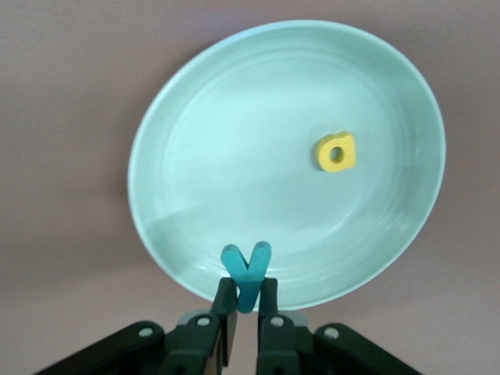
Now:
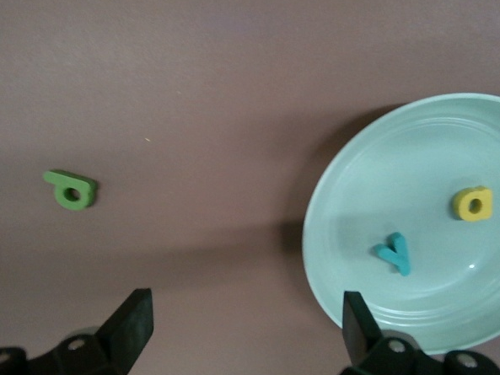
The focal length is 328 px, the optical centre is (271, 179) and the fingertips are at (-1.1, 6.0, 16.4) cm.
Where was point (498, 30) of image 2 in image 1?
out of view
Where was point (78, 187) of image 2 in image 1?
out of view
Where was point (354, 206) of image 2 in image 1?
[199, 163]
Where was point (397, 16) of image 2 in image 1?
out of view
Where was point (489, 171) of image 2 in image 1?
[352, 114]
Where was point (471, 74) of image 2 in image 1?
out of view
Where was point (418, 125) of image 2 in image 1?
[263, 63]
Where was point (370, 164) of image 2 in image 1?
[211, 113]
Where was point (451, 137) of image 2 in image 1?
[304, 76]
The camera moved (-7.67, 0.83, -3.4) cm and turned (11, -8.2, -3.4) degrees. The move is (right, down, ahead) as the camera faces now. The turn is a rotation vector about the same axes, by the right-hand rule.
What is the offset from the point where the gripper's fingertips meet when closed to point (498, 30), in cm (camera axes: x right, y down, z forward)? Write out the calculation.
Same point in image 1: out of view, so can't triangulate
Estimated depth ≈ 21.7 cm
Right of the camera ≈ 15.2 cm
Down from the camera ≈ -10.0 cm
Offset = (right, down, depth) − fingertips = (15.2, -10.0, 21.7) − (-1.1, 6.0, 16.4) = (16.3, -16.0, 5.3) cm
Between the fingers? no
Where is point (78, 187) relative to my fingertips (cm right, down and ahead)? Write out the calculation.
Same point in image 1: out of view, so can't triangulate
Estimated depth ≈ 22.7 cm
Right of the camera ≈ -13.5 cm
Down from the camera ≈ 0.5 cm
Offset = (right, down, depth) − fingertips = (-13.5, 0.5, 22.7) − (-1.1, 6.0, 16.4) = (-12.4, -5.5, 6.3) cm
Between the fingers? no
